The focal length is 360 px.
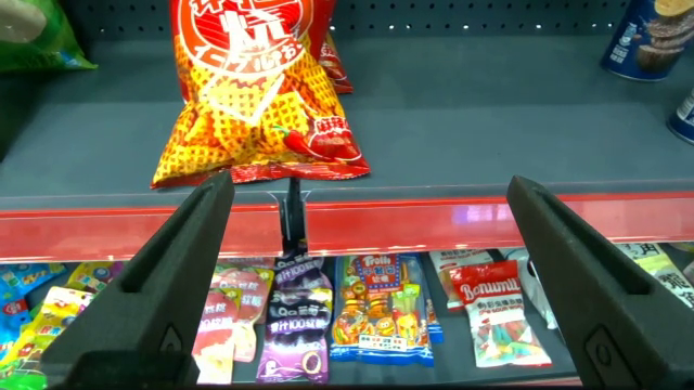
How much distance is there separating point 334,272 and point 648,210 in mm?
423

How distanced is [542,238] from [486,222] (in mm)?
154

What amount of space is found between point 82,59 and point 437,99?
1.219 ft

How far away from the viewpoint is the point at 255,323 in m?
0.538

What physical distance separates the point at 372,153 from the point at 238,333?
0.382 m

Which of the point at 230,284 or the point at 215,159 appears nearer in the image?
the point at 215,159

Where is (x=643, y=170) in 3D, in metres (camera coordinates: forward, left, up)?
(0.275, -0.233, 0.024)

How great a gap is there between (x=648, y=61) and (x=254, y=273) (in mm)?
572

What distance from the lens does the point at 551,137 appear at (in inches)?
12.03

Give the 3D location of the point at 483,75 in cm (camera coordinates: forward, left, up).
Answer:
(37.4, -14.5, 13.3)

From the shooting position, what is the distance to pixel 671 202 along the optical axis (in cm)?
25.1

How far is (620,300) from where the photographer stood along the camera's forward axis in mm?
73

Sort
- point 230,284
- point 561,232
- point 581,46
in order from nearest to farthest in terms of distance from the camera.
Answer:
point 561,232 → point 581,46 → point 230,284

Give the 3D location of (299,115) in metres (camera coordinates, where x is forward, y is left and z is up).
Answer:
(0.231, 0.031, 0.056)

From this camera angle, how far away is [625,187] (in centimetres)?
26.2

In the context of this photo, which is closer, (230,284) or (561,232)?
(561,232)

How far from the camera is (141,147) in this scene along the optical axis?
29.2 centimetres

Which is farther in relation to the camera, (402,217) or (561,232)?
(402,217)

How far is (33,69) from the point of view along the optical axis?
35.5 centimetres

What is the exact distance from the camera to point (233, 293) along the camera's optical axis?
1.832 ft

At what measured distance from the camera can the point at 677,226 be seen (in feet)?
0.848

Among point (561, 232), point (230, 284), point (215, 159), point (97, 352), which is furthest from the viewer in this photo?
point (230, 284)

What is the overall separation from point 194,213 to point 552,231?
0.321 feet
